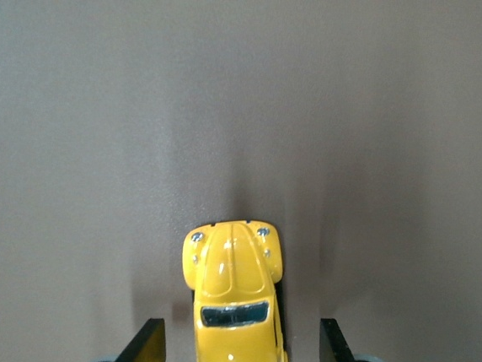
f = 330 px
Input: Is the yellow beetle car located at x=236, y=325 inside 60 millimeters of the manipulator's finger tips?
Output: Yes
